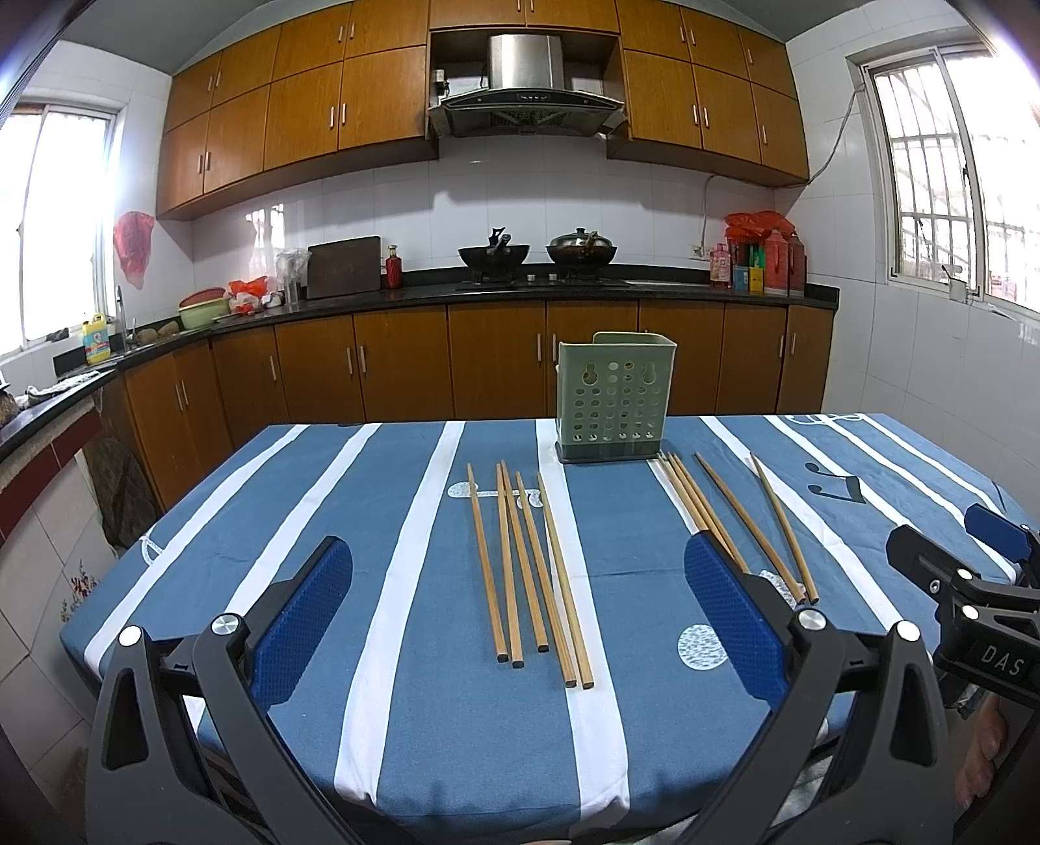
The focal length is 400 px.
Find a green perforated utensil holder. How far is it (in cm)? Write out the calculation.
Position in the image: (615, 397)
Endpoints: (614, 461), (617, 331)
Span in the image = sqrt((617 - 614)^2 + (461 - 331)^2) = 130 px
Real span ≈ 15.7 cm
Depth = focal length * real span / span in the image = 400 * 15.7 / 130 = 48.3 cm
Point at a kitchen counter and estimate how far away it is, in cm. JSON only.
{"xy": [455, 293], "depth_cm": 147.1}
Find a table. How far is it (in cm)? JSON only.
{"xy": [416, 735], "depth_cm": 16.7}
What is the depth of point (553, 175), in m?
1.794
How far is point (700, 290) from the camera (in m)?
1.580
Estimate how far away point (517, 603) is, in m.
0.270
